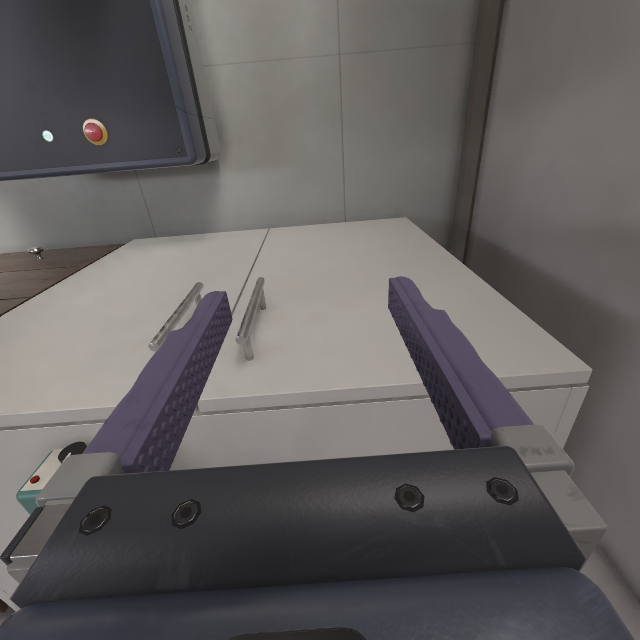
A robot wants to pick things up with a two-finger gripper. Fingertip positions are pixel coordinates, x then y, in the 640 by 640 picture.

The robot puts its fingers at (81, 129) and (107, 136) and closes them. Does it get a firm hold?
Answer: Yes

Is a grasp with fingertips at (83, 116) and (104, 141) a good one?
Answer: No

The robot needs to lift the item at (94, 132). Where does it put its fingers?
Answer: [[77, 127], [111, 137]]

